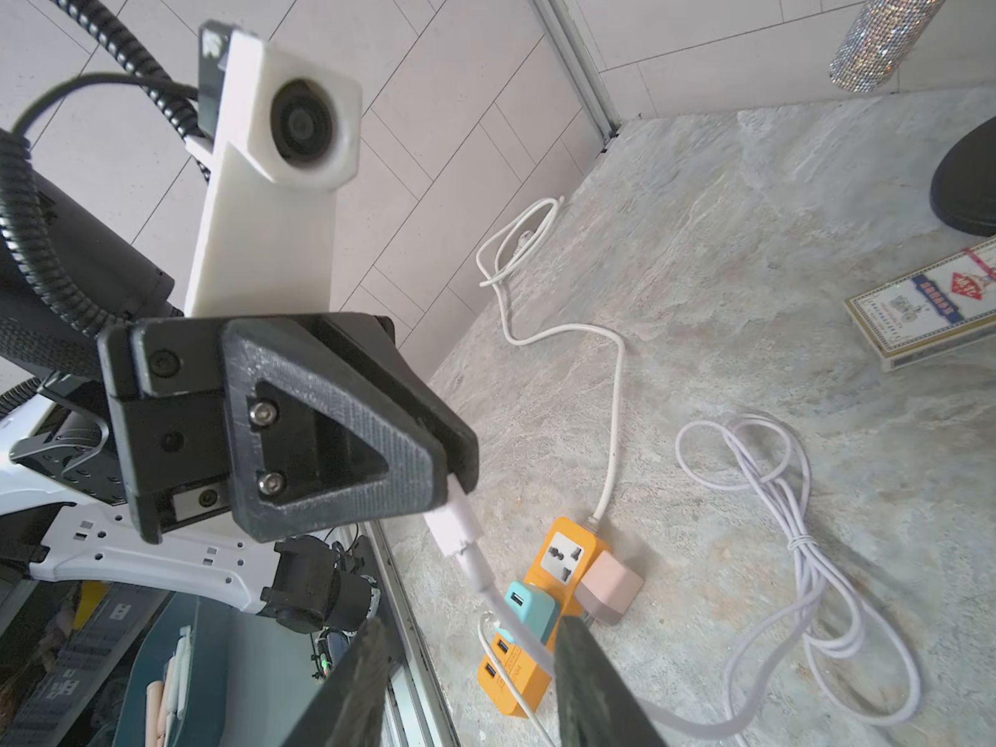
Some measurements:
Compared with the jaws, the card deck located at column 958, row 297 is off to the right.
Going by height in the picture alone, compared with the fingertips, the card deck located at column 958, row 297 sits higher.
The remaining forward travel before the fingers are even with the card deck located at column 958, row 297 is 22.4 centimetres.
